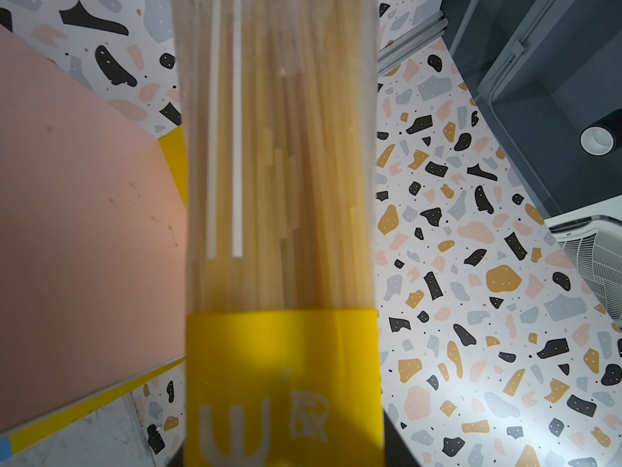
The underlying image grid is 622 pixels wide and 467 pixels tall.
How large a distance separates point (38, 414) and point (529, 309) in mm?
698

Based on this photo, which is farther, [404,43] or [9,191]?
[404,43]

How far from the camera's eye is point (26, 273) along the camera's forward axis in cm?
9.7

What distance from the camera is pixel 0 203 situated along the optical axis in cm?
10.2

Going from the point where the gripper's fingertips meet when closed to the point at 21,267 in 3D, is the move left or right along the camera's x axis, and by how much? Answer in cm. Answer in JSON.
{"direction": "left", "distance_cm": 10.8}

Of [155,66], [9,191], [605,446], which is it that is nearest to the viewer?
[9,191]

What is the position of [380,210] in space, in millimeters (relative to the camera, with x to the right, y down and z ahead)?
(149, -45, 584)

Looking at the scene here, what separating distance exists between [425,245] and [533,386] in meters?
0.311

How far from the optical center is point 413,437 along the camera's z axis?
1.659ft

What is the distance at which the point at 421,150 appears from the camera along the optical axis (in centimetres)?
59.3

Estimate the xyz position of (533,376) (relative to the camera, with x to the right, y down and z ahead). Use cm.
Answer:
(42.4, 25.5, 51.3)

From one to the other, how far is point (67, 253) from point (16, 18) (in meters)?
0.322

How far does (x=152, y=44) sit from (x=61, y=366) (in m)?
0.395

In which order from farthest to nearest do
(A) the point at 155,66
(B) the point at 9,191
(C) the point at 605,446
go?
(C) the point at 605,446 > (A) the point at 155,66 > (B) the point at 9,191

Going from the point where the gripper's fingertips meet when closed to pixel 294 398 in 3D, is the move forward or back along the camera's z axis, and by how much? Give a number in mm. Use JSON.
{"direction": "back", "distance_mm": 41}

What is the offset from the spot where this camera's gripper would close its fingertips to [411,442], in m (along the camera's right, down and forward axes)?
(0.200, 0.325, 0.413)

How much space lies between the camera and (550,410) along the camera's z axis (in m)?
0.499

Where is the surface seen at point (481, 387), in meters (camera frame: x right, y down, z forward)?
(0.328, 0.279, 0.515)

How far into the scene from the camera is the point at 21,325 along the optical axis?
0.285 feet

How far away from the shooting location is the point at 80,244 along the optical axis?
125 millimetres

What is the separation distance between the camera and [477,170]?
22.89 inches

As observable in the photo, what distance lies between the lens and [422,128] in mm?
597

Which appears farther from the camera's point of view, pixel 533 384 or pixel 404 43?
pixel 404 43

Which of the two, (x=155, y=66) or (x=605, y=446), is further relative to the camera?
(x=605, y=446)

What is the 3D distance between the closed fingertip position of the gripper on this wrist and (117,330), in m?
0.093

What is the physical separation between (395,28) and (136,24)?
47.2 centimetres

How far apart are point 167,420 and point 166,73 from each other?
25.59 inches
